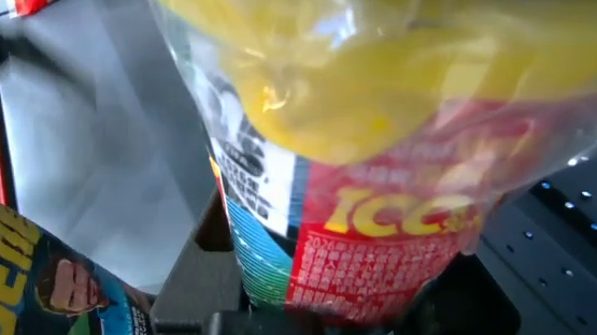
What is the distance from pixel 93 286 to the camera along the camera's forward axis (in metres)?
0.16

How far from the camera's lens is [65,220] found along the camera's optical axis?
268 mm

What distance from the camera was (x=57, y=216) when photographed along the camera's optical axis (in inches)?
10.62

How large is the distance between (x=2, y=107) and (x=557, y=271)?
47.7 cm

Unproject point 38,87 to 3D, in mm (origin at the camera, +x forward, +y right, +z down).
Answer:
(348, -271, -83)

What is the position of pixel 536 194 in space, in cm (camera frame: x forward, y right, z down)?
(20.9, 13.9, 1.6)

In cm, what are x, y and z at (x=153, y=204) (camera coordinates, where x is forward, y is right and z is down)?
(27.5, -11.6, 3.0)

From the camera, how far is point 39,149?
305mm

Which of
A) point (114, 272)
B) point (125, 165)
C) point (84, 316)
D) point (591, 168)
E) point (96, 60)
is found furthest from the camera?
point (96, 60)

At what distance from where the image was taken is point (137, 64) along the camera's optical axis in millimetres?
364

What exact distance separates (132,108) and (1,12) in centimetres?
27.5

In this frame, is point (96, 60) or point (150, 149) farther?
point (96, 60)

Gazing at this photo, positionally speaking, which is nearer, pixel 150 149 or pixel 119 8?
pixel 150 149

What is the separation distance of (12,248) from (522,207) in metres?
0.25

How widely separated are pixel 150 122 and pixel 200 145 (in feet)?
0.19

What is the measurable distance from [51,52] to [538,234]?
1.584ft

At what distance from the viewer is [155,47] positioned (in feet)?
1.24

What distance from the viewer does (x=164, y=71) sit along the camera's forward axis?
0.36 m

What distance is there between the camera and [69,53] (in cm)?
37.7

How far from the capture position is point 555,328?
221 millimetres

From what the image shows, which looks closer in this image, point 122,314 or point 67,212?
point 122,314

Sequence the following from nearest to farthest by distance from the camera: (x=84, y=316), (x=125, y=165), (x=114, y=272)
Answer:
(x=84, y=316) → (x=114, y=272) → (x=125, y=165)

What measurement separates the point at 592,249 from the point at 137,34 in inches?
17.49
